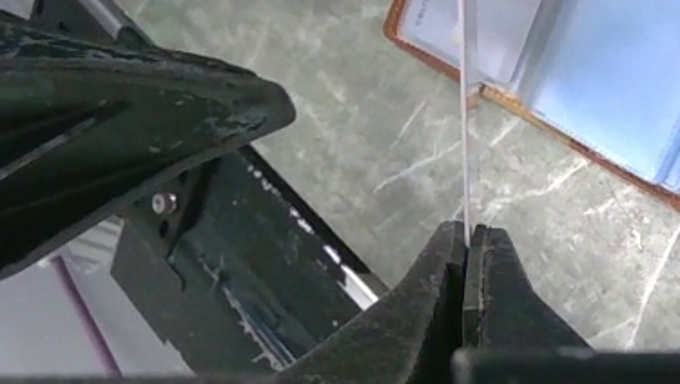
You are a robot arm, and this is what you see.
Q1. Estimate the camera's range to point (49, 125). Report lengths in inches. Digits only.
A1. 6.8

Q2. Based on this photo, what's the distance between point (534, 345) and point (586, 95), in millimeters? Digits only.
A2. 183

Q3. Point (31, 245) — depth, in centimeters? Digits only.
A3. 18.7

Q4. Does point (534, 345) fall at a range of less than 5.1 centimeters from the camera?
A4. no

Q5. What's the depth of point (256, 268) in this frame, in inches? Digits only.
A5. 15.9

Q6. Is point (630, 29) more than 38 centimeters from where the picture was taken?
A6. no

